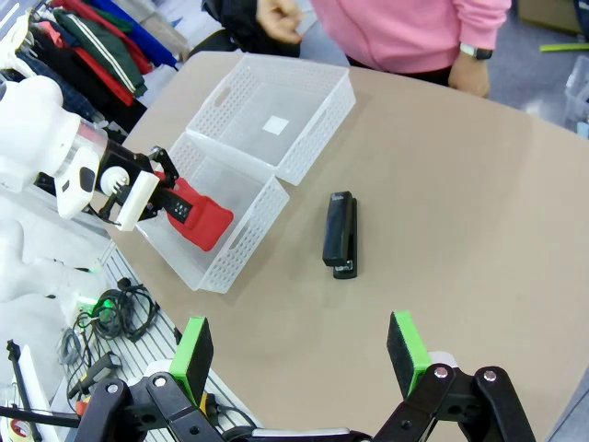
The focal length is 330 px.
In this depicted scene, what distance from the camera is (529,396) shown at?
281mm

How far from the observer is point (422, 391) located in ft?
0.27

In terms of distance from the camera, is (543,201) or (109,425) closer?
(109,425)

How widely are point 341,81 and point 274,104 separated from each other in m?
0.20

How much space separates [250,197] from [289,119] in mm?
174

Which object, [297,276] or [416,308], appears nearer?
[416,308]

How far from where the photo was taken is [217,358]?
1.610 feet

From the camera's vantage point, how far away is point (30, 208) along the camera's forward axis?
1431mm

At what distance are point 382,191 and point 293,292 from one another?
19.5 centimetres

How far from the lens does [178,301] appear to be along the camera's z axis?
1.888 feet

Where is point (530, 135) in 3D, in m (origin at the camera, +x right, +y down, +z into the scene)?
(0.346, -0.134, 0.393)

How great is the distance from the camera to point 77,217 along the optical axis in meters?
1.99

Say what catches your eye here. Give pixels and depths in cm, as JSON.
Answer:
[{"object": "stapler", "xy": [339, 234], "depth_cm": 42.2}]

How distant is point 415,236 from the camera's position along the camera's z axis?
1.402 ft

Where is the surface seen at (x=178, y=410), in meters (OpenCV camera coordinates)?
(-0.033, 0.051, 0.080)

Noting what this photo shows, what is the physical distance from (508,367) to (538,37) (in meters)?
2.06

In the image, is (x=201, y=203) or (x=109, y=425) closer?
(x=109, y=425)

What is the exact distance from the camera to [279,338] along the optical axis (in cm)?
45.9
